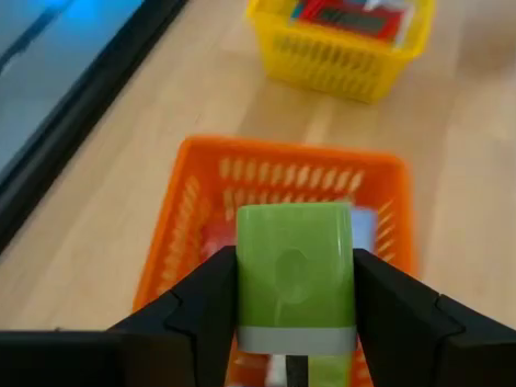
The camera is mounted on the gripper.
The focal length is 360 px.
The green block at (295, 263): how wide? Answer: 2.9cm
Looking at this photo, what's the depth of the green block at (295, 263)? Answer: 8.9cm
